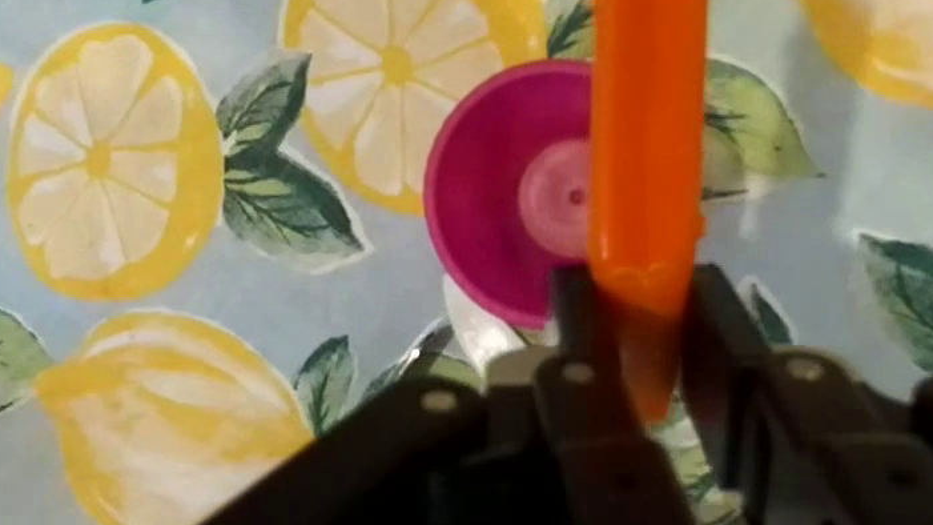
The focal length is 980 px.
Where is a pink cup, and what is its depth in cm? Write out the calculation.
Location: (479, 187)
Endpoints: (500, 321), (510, 68)
Apparent span = sqrt((510 - 500)**2 + (321 - 68)**2) = 253 px
Actual span ~ 5.6 cm
Depth = focal length * actual span / apparent span = 980 * 5.6 / 253 = 21.7 cm
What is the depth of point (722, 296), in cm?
15.3
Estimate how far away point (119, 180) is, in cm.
28.1
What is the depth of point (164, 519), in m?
0.277
